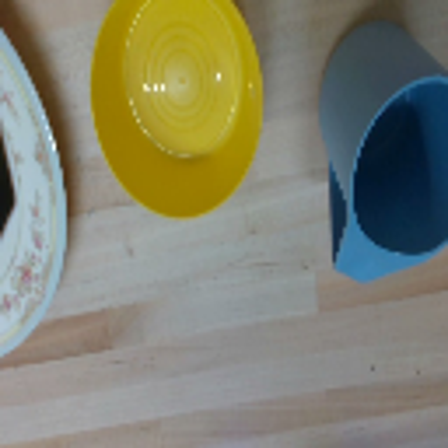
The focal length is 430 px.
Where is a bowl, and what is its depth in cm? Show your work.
Location: (176, 85)
Edge pixels: (92, 108), (260, 108)
Size in the image = 260 − 92 = 168 px
Actual size ≈ 12.4 cm
Distance = focal length × actual size ÷ size in the image = 430 × 12.4 ÷ 168 = 31.7 cm
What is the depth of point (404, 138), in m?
0.341
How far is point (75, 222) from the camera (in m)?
0.376
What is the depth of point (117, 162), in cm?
32.4
